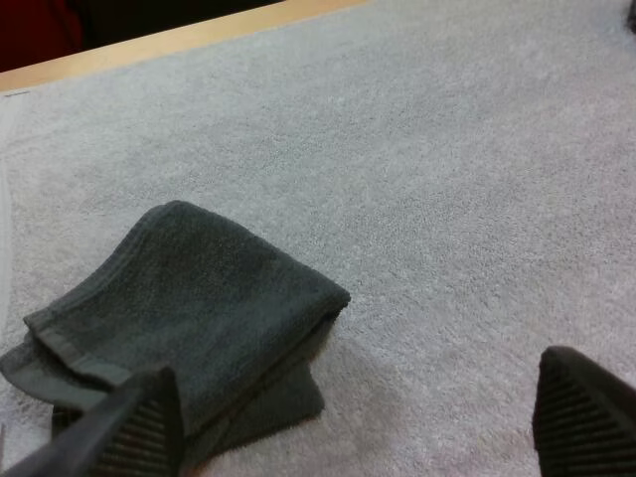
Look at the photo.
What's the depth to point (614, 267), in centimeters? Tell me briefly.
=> The camera is separated from point (614, 267) by 37.7 cm.
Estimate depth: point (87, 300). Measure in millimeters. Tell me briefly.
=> From where the picture was taken, point (87, 300) is about 362 mm away.
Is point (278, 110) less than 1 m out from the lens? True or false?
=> True.
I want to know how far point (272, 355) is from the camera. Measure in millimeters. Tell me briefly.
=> Seen from the camera, point (272, 355) lies at a depth of 314 mm.
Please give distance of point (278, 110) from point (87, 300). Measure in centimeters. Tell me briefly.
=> The distance from point (278, 110) to point (87, 300) is 25.3 cm.
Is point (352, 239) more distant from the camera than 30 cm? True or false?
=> True.
